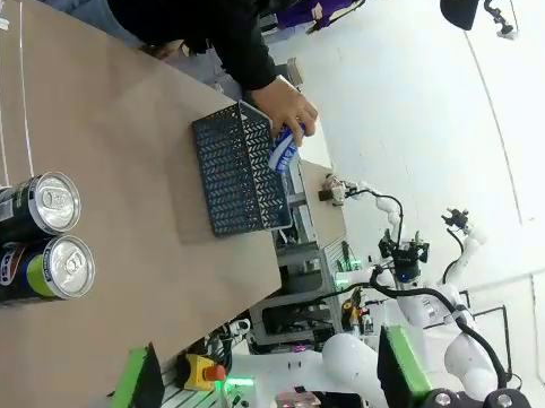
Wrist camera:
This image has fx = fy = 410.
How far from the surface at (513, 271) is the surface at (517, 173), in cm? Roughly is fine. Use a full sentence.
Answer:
The actual distance between the surface at (517, 173) and the surface at (513, 271) is close to 107 cm.
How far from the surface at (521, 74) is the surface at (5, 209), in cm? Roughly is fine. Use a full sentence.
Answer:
The actual distance between the surface at (5, 209) and the surface at (521, 74) is close to 501 cm.
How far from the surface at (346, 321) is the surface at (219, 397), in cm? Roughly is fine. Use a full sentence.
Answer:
The actual distance between the surface at (219, 397) and the surface at (346, 321) is close to 225 cm.
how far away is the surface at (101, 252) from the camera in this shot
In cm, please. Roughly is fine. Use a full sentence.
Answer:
The surface at (101, 252) has a depth from the camera of 56 cm.
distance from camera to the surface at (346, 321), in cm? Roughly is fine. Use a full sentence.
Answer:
The z-distance from the camera to the surface at (346, 321) is 309 cm.
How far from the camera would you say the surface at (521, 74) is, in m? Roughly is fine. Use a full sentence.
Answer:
From the lens, the surface at (521, 74) is about 3.94 m away.
